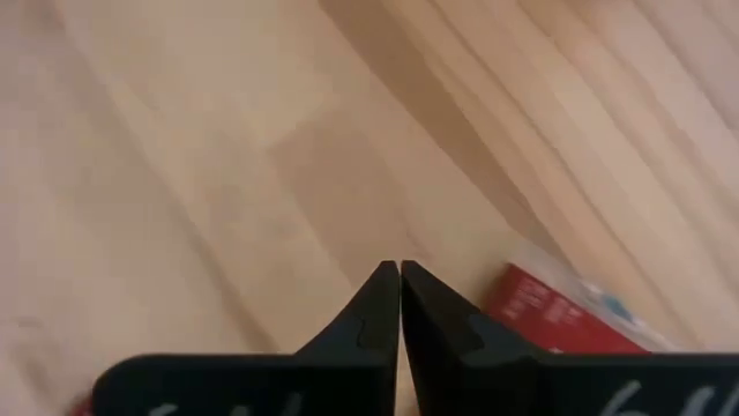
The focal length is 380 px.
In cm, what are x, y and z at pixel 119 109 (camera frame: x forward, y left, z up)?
(17.4, 11.6, 4.7)

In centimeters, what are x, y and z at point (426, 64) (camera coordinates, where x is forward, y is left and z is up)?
(18.5, -3.0, 7.2)

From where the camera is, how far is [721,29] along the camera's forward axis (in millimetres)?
197

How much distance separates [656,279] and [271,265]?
18.3cm

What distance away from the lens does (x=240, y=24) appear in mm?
183

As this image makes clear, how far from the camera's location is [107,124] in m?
0.172

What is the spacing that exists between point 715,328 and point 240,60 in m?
0.262

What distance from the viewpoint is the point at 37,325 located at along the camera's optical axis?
15.9cm

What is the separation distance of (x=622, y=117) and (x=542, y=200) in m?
0.062

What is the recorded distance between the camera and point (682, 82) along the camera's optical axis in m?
0.192

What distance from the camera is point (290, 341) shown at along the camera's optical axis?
16.5 centimetres

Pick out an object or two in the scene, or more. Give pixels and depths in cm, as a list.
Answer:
- red bag (554, 314): 16.1 cm

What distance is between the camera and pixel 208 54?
0.590 feet

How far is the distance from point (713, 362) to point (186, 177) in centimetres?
18.1

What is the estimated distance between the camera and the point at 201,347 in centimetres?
16.2
